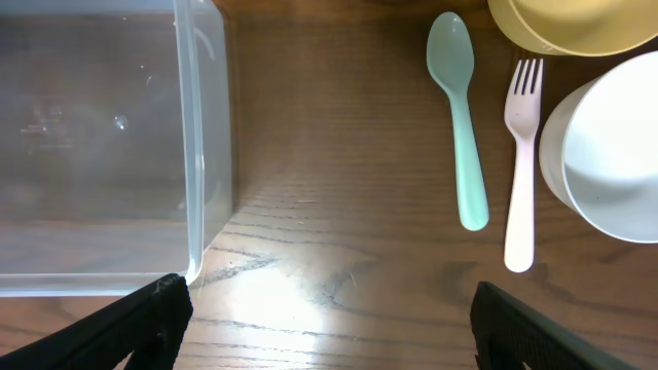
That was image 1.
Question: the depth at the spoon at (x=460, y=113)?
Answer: About 0.246 m

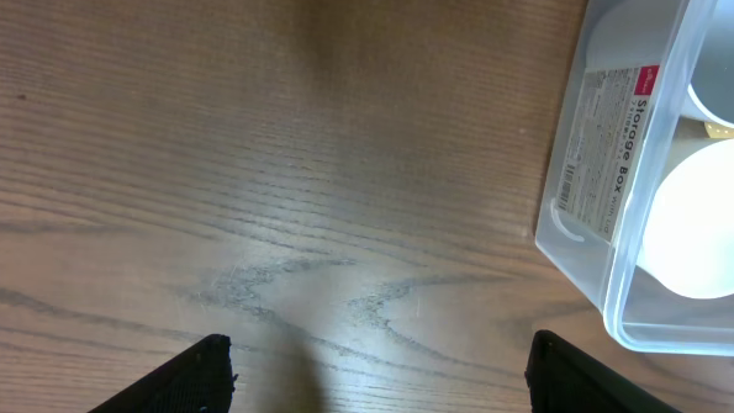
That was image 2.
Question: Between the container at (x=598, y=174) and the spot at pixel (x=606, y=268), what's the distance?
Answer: About 0.049 m

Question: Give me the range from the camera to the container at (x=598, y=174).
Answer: About 0.196 m

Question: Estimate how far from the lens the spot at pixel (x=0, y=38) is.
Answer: About 0.211 m

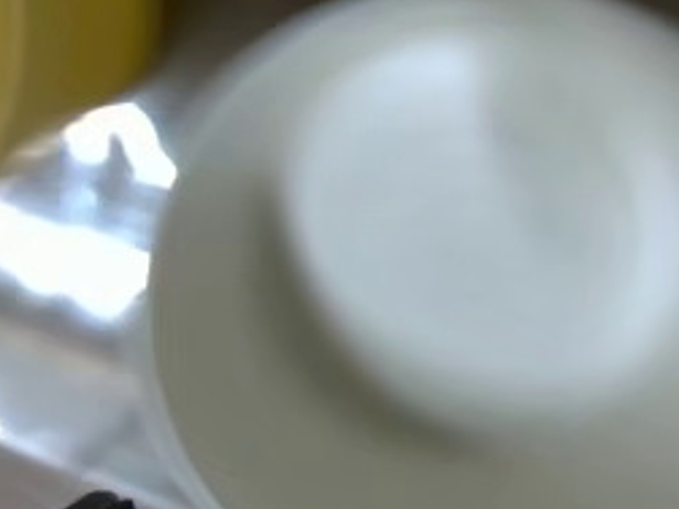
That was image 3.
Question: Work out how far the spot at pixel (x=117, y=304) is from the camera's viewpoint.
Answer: About 0.222 m

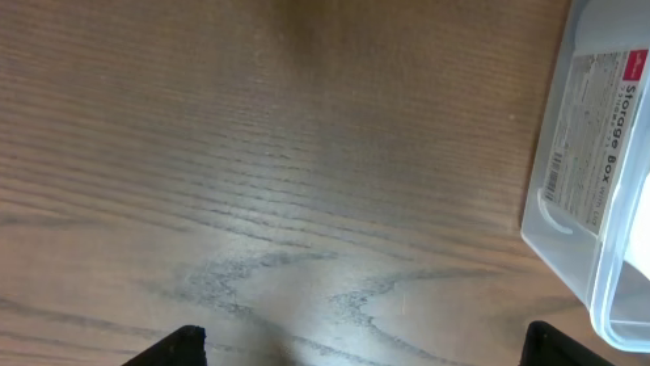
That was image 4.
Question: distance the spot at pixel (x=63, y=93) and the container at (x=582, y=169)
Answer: About 0.269 m

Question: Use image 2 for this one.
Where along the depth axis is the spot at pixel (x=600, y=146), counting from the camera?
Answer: About 0.198 m

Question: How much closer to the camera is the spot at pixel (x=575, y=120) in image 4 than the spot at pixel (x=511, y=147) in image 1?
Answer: 0.042 m

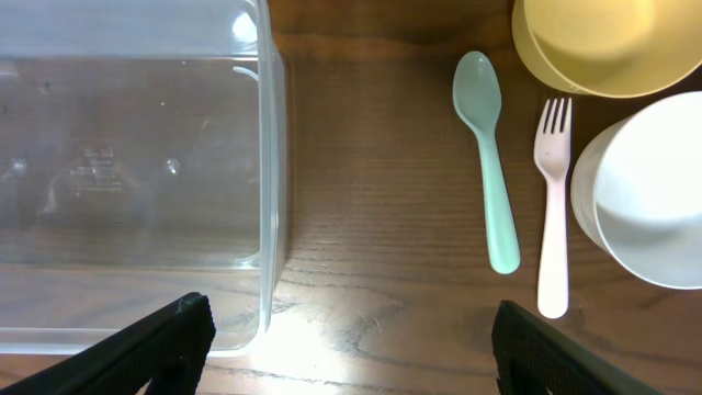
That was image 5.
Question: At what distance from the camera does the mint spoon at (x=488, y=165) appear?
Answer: About 0.257 m

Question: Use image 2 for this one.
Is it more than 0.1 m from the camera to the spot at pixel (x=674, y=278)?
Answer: Yes

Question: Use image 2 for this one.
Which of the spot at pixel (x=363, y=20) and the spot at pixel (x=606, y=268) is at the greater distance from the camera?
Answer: The spot at pixel (x=363, y=20)

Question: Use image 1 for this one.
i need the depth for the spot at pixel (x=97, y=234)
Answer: About 0.270 m

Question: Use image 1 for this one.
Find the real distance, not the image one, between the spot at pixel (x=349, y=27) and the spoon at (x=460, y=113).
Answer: About 0.103 m

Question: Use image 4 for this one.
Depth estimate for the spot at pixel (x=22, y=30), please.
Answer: About 0.228 m

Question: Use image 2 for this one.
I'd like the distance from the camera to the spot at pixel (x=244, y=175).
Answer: About 0.242 m

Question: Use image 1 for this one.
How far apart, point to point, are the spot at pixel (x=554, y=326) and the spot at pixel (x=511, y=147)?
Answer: About 0.215 m

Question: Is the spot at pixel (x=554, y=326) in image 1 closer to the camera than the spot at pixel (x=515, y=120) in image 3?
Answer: Yes

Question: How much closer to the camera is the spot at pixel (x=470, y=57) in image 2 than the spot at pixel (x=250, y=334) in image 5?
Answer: 0.044 m

